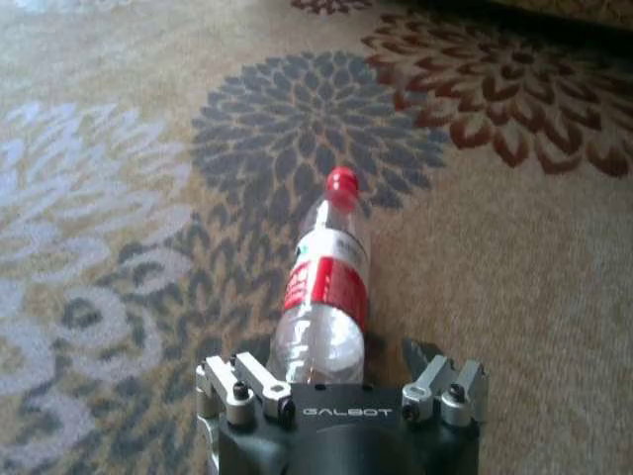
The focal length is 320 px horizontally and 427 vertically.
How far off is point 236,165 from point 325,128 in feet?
0.42

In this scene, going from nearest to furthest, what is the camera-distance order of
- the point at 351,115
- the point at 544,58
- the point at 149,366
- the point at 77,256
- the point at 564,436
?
the point at 564,436
the point at 149,366
the point at 77,256
the point at 351,115
the point at 544,58

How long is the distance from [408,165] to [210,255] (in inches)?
9.51

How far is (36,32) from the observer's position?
70.0 centimetres

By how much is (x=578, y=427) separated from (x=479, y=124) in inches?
12.39

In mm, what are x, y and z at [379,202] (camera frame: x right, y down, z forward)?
(65, -32, 351)

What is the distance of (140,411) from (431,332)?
22.4 cm

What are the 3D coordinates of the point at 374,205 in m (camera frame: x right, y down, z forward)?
(0.059, -0.029, 0.348)

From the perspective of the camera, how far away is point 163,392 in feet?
0.77

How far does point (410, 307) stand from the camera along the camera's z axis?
274 mm

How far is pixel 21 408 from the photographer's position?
0.23 meters

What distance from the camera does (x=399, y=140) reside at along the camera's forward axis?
0.42 meters

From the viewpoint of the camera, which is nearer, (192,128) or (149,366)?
(149,366)

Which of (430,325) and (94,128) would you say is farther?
(94,128)

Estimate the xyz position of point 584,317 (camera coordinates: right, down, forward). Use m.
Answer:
(0.218, 0.048, 0.263)

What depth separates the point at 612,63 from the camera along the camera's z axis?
0.54m

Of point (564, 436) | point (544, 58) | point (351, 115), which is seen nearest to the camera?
point (564, 436)

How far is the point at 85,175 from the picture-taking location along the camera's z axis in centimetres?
39.4

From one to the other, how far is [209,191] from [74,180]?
0.564 ft

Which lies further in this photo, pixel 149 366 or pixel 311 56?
pixel 311 56

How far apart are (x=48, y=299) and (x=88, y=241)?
0.06 metres

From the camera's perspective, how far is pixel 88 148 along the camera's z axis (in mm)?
427

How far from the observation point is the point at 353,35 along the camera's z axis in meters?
0.64
